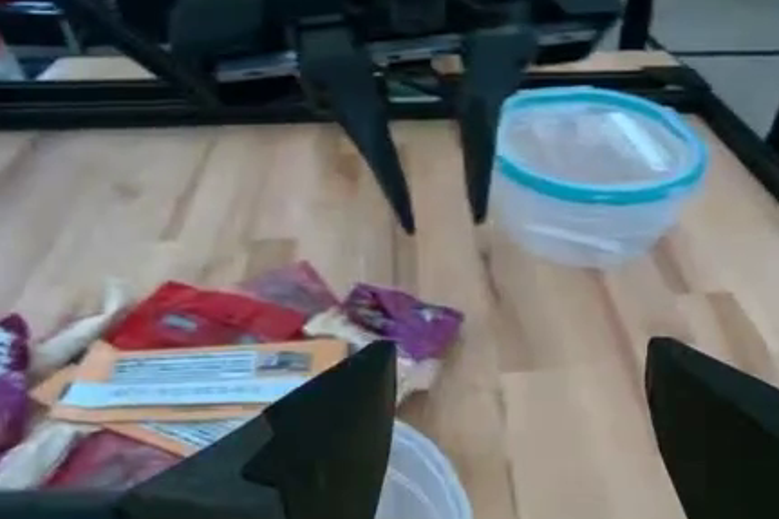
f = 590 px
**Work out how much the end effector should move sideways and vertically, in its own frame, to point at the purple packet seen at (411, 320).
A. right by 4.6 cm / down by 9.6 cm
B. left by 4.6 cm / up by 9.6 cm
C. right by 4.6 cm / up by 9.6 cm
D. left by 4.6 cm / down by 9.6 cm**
D.

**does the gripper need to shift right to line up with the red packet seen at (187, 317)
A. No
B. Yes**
A.

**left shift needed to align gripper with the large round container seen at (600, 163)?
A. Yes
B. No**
B.

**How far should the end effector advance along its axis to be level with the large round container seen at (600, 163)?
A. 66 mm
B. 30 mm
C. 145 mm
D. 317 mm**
D.

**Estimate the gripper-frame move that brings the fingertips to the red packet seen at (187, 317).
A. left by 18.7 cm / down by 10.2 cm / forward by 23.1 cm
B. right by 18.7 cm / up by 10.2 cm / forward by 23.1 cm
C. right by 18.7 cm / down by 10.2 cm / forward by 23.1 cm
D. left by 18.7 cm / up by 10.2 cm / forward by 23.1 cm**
A.

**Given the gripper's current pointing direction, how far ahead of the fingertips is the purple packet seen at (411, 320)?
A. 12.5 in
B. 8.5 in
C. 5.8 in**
B.

